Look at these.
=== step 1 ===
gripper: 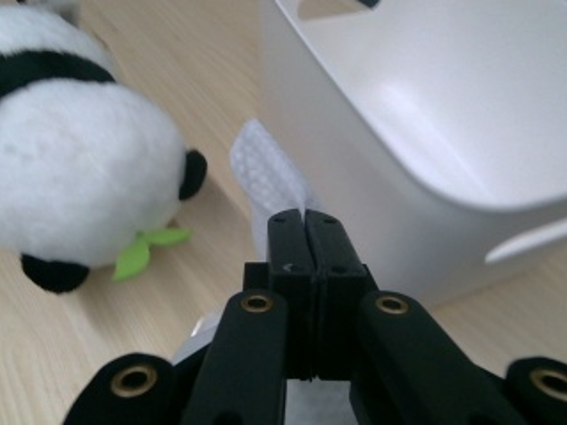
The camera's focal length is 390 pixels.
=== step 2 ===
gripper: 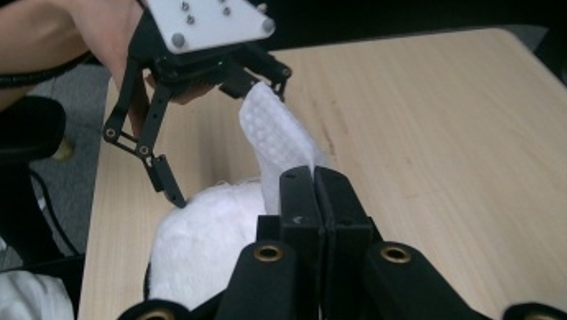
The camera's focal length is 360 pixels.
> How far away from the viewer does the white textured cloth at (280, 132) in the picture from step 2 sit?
11.2 cm
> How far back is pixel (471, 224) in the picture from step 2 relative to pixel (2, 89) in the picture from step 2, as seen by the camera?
5.9 cm
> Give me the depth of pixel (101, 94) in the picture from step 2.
141.6 cm
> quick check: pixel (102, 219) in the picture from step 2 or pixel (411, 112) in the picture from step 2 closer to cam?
pixel (102, 219) in the picture from step 2
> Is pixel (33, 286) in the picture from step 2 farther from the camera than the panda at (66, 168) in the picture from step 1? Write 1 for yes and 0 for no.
1
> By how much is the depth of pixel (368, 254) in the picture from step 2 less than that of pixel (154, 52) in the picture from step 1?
37.9 cm
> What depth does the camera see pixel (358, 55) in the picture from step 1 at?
39.6 cm
